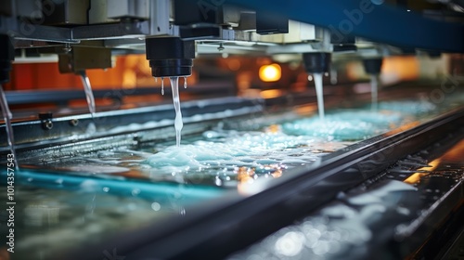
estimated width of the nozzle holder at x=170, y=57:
8 cm
